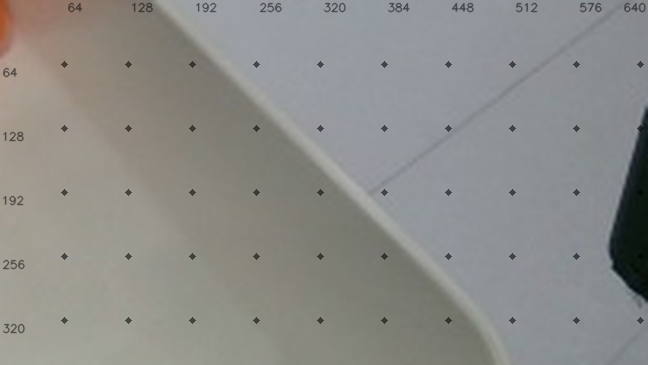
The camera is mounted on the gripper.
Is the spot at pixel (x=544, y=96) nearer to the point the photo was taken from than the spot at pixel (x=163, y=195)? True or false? False.
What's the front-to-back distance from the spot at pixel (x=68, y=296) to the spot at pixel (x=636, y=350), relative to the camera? Approx. 3.2 cm.
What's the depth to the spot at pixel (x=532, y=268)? Approx. 24.7 cm.
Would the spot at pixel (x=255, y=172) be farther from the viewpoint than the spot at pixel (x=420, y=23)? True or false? False.
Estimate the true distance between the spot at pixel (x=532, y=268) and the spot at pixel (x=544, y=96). Approx. 7.8 cm.
